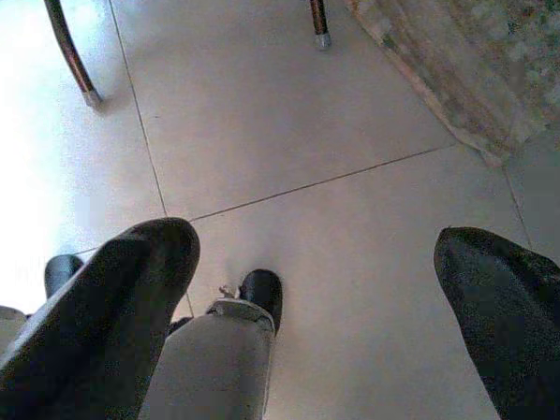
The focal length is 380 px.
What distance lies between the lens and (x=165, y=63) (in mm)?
646

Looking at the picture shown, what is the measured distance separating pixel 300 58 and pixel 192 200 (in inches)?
12.06

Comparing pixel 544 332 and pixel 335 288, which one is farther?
pixel 335 288

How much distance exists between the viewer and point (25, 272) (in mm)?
625

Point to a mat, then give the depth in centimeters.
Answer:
[463,53], 66.1 centimeters

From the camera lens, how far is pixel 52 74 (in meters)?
0.65

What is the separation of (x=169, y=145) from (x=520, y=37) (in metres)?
0.64

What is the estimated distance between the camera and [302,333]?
2.065 ft

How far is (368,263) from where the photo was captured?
638 mm

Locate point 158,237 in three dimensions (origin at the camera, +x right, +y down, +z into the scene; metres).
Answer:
(-0.026, 0.006, 0.082)

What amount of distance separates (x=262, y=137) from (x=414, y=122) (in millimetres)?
266

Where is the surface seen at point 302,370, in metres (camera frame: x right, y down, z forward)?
(0.036, 0.266, 0.626)

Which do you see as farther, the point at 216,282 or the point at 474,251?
the point at 216,282

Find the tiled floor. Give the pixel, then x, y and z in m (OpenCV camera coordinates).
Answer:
[294,126], at (0.025, -0.142, 0.645)

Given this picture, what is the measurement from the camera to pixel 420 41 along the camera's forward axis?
0.66 metres

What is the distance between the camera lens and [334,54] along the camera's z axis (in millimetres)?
656

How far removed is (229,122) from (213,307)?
41.1 cm

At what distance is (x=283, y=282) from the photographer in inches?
24.94

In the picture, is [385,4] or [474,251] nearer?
[474,251]
